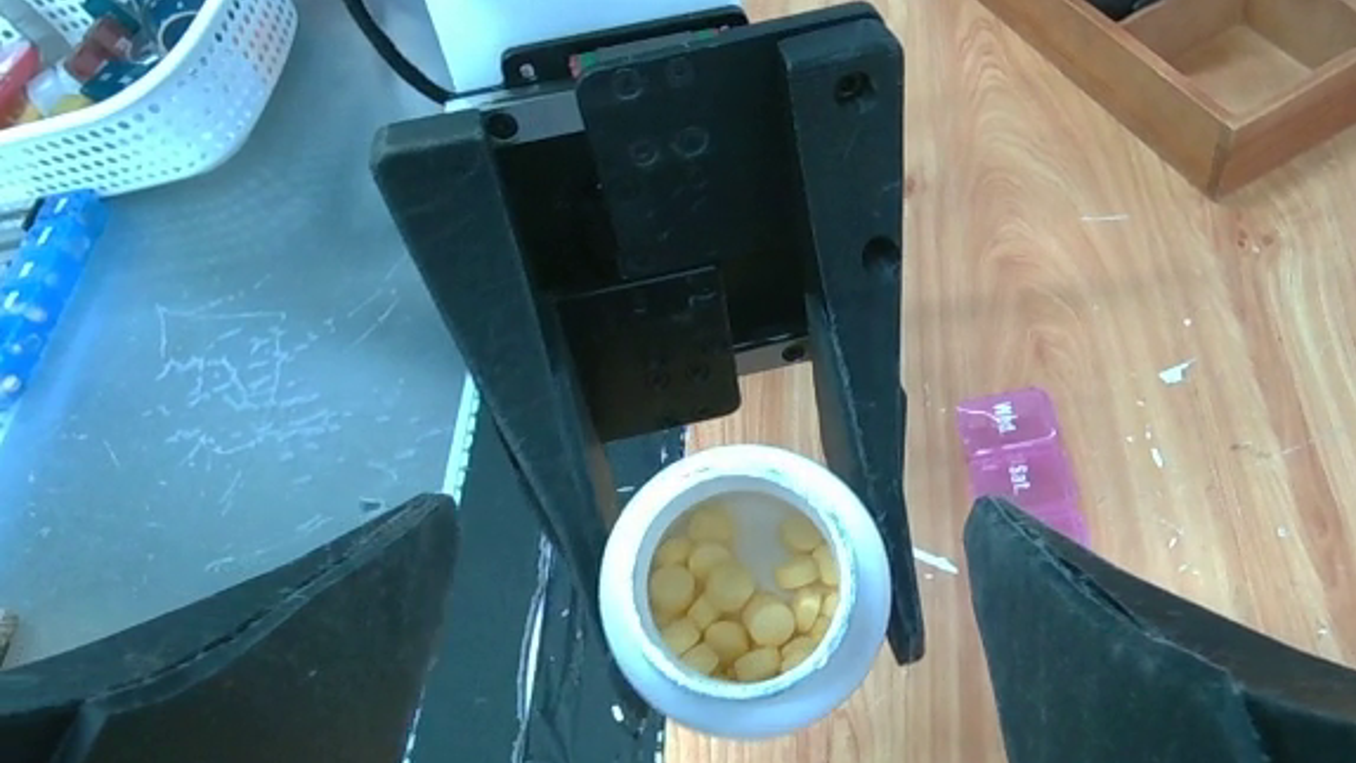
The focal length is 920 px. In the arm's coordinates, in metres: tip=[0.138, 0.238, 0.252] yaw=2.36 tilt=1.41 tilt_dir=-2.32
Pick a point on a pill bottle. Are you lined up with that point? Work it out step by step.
Pill bottle: pixel (759, 483)
Going straight down, the gripper lands at: (737, 563)
Offset right in the picture ~ 0.008 m
Offset up in the picture ~ 0.006 m
Picture right, in the arm's axes = (cos(yaw), sin(yaw)) = (cos(2.36), sin(2.36)) = (-0.710, 0.704)
Picture up, in the arm's axes = (-sin(yaw), cos(yaw)) = (-0.704, -0.710)
Move = offset right * picture right + offset up * picture up = 0.008 * (-0.710, 0.704) + 0.006 * (-0.704, -0.710) = (-0.010, 0.001) m
Target = tip + move = (0.138, 0.238) + (-0.010, 0.001) = (0.128, 0.239) m
Distance to move = sqrt((-0.010)**2 + 0.001**2) = 0.010 m
Lined up (within 0.02 m)? 0.010 < 0.02, so yes
